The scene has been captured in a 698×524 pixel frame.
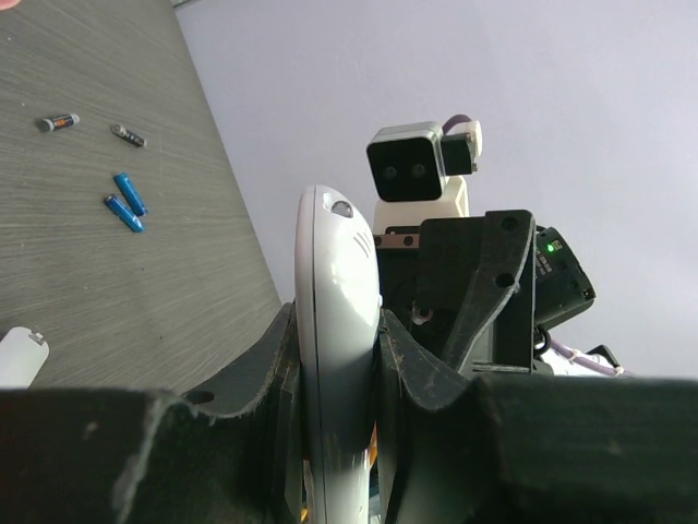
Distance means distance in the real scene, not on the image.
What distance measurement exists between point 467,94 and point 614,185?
29.6 centimetres

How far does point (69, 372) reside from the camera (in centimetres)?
27.4

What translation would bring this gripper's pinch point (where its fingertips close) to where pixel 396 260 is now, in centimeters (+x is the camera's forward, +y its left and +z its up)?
(10.8, -3.1, 2.1)

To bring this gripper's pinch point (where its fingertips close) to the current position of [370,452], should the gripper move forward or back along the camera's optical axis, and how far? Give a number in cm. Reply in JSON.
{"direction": "back", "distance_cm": 3.4}

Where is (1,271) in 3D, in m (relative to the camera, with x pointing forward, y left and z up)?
(0.252, 0.208, -0.004)

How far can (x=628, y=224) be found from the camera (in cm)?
73.1

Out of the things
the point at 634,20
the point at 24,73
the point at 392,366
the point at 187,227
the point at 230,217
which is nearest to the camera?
the point at 392,366

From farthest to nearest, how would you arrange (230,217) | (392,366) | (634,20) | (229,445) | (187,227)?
(634,20) → (230,217) → (187,227) → (392,366) → (229,445)

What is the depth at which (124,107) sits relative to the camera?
458 mm

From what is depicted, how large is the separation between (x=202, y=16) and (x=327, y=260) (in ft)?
2.761

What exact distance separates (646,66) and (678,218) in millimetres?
262

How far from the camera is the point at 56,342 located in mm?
272

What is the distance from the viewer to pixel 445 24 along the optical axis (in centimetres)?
72.7

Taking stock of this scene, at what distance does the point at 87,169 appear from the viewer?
36.3 cm

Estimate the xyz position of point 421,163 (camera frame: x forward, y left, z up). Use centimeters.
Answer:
(24.6, -4.1, 5.8)

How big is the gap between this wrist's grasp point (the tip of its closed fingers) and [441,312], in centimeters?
9.4

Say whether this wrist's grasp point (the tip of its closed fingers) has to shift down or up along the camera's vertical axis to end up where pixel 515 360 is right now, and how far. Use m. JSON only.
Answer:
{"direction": "down", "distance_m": 0.027}

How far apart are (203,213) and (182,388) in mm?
256

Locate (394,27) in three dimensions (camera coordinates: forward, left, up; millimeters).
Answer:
(734, -76, 408)

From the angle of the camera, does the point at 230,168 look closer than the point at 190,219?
No

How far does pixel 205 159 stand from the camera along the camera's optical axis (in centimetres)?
64.1

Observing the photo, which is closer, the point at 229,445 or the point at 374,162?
the point at 229,445

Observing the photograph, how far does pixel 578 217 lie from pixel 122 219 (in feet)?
2.290

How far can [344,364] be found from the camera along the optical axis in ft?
0.326

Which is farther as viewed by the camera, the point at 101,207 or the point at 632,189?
the point at 632,189

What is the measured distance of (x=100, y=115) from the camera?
410 millimetres

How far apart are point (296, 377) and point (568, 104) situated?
0.792 m
